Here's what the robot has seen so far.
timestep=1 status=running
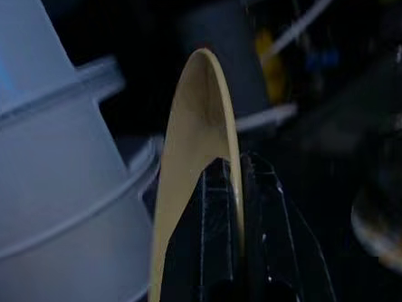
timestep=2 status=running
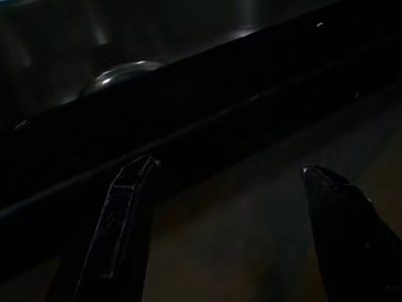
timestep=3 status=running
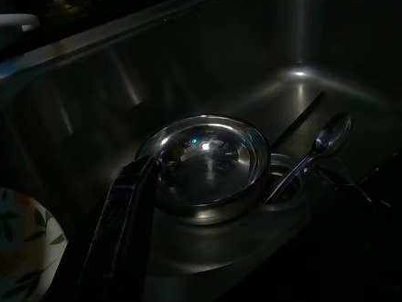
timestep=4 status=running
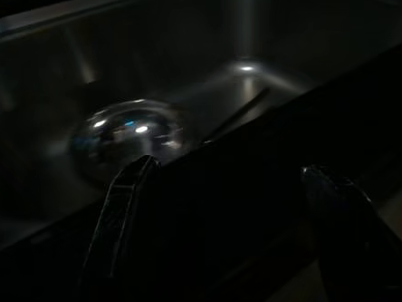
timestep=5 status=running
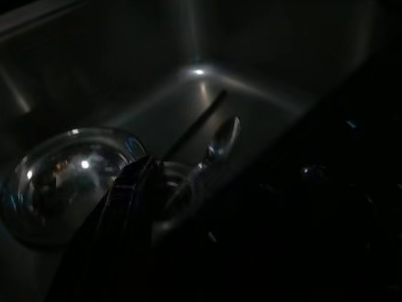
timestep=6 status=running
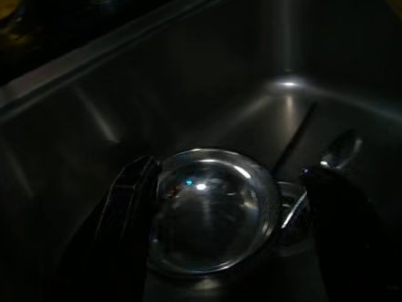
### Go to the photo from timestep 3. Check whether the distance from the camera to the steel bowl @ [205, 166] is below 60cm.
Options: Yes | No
Yes

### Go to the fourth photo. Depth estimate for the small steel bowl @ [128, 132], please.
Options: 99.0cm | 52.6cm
52.6cm

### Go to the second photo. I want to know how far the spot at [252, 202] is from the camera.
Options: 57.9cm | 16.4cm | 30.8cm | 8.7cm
30.8cm

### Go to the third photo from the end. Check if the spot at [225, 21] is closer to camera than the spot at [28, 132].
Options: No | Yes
No

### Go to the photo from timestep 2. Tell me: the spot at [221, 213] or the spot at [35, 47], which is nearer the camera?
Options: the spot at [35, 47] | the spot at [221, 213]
the spot at [221, 213]

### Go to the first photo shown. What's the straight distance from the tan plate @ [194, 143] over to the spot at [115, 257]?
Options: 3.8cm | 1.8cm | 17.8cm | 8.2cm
17.8cm

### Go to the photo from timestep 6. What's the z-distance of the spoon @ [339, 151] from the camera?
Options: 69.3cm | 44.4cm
44.4cm

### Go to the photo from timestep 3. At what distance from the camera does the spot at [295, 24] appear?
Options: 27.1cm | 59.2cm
59.2cm

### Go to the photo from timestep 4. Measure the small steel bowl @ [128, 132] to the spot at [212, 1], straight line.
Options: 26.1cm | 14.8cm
26.1cm

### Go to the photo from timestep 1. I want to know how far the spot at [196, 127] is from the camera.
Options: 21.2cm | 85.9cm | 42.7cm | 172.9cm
21.2cm

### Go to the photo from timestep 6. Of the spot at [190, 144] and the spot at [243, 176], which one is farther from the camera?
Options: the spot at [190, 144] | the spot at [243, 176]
the spot at [190, 144]

